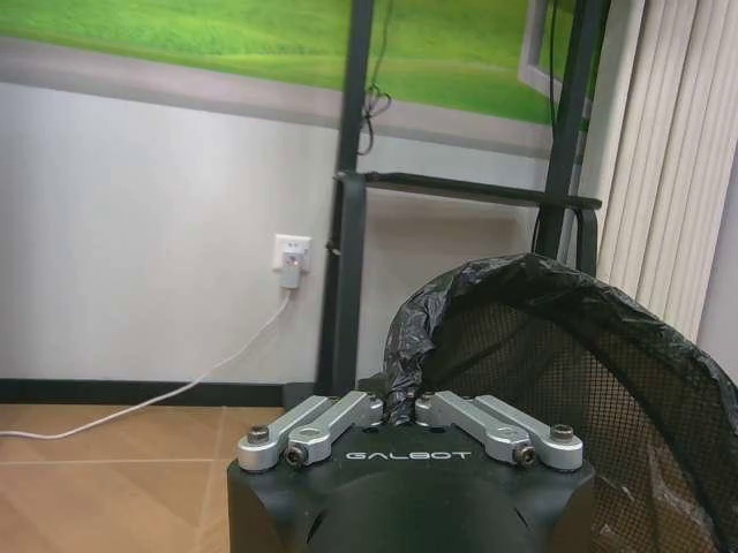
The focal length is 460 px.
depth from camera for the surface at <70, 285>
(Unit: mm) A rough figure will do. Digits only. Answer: 1002
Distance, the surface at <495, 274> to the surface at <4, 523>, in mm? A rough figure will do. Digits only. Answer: 848
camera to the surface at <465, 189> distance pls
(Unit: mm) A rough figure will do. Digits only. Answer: 835
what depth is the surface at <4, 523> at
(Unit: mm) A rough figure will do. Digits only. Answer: 680
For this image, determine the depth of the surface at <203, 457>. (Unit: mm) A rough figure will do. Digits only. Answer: 899
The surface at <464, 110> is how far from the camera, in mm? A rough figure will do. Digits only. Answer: 1116
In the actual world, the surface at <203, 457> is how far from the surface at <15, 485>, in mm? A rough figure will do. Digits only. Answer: 301
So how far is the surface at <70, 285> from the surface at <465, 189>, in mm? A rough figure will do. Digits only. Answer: 878
